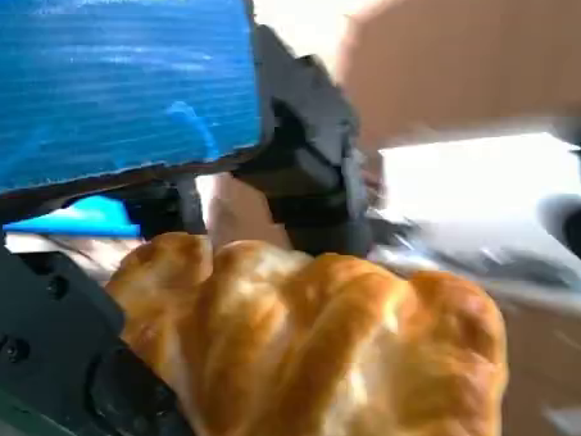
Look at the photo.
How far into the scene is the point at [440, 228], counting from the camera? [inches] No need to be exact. 112 in
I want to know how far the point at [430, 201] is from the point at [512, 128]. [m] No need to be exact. 0.74 m
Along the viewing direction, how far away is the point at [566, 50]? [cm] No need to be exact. 207 cm
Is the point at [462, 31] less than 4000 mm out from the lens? Yes
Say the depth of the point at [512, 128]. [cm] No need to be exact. 229 cm
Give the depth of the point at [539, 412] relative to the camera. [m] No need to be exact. 1.66 m
